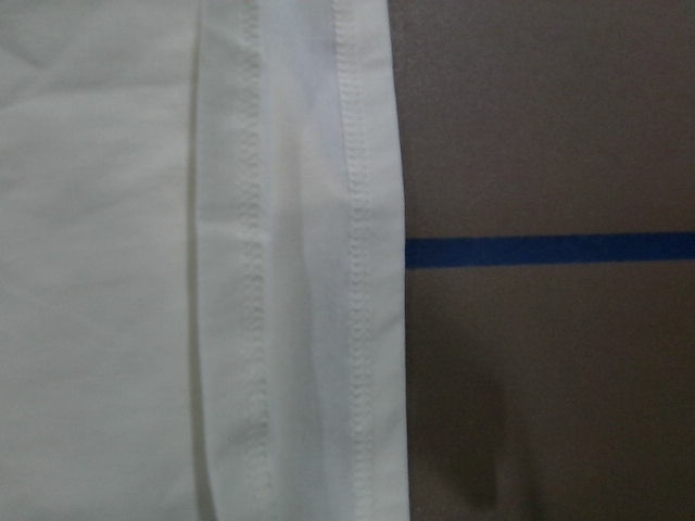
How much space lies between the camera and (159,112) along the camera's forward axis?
0.150 m

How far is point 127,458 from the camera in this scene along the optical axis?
0.141 m

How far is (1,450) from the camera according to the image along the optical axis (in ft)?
0.449

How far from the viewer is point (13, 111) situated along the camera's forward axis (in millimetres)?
145

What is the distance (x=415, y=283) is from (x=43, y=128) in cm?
12.1

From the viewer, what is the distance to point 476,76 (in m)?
0.170

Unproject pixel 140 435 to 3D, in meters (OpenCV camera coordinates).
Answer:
(-0.059, 0.050, 0.142)

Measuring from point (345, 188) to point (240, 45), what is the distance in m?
0.054

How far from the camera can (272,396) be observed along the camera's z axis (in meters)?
0.146

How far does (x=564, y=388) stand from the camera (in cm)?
16.7

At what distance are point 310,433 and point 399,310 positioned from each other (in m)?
0.046

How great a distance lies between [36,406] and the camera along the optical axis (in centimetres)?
13.9

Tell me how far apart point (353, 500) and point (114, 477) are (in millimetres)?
69

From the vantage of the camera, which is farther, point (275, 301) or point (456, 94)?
point (456, 94)

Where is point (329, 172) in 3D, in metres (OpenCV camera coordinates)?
(-0.006, -0.027, 0.155)

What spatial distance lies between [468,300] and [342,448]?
0.061 m

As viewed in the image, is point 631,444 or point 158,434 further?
point 631,444

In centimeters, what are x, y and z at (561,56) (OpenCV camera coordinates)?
(7.5, -7.1, 17.6)

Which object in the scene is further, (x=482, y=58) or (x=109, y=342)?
(x=482, y=58)

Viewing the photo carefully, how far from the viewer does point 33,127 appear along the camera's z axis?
0.477ft

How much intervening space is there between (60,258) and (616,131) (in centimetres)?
18.5
